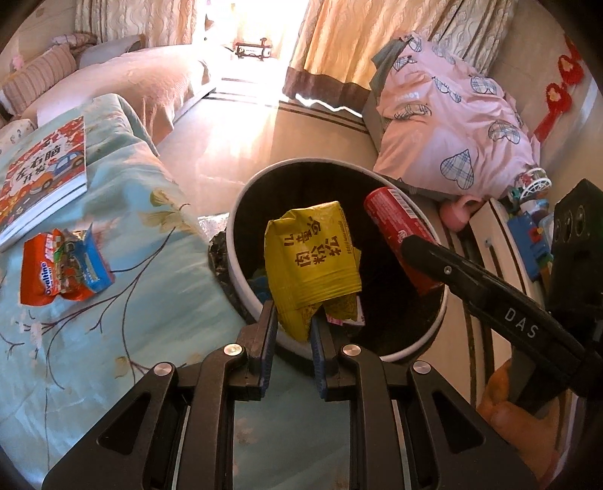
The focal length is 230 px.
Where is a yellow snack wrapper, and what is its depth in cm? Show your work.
Pixel: (313, 256)
Opposite edges: (296, 209), (328, 314)
Size in pixels = √((328 − 296)² + (314 − 209)²) = 110 px
True size ≈ 5.2 cm
Distance = focal length × true size / size in pixels = 230 × 5.2 / 110 = 10.9 cm
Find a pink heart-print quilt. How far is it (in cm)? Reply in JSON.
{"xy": [452, 124], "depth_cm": 75.0}
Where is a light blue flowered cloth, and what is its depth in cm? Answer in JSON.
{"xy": [113, 339], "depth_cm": 12.0}
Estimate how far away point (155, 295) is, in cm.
14.5
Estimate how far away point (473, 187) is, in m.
0.824
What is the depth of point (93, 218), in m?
0.161
